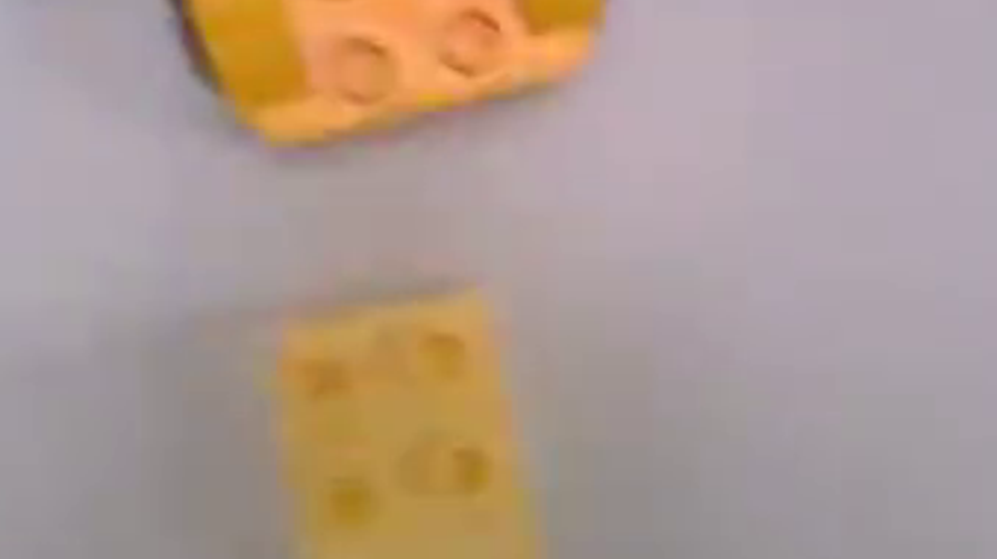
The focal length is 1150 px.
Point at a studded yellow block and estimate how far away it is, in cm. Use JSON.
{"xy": [404, 466], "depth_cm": 16.0}
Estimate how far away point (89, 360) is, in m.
0.18
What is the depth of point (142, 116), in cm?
17.8
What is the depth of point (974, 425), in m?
0.19
